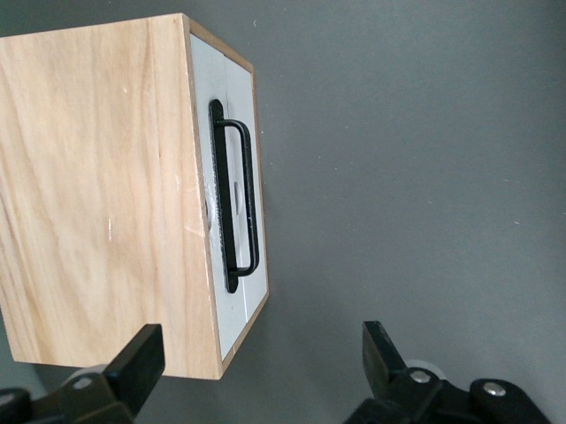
The image puts point (251, 211) at a depth of 14.5in.
Measured from the camera, point (376, 360) is 5.0in away.
Of the two, point (374, 369) and point (427, 241), the one nearest the camera is point (374, 369).
Comparing how far point (164, 93) and point (231, 177) are from the camera, the nearer is point (164, 93).
Point (48, 341) lies at roughly 15.0in from the camera.
The straight-line distance between point (251, 211) and point (231, 177) is 1.7in.
